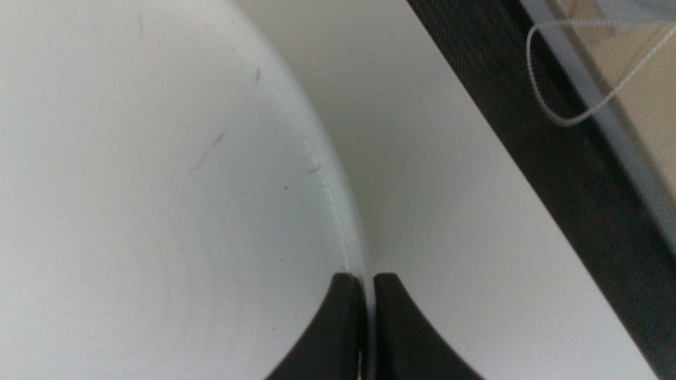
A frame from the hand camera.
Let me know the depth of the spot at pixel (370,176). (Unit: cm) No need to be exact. 14 cm
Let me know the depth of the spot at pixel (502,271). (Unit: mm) 140 mm
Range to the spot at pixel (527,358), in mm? 143 mm
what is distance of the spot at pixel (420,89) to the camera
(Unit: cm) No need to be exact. 13 cm
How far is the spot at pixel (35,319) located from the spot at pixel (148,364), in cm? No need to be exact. 4 cm
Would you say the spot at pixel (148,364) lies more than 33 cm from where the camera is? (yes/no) no
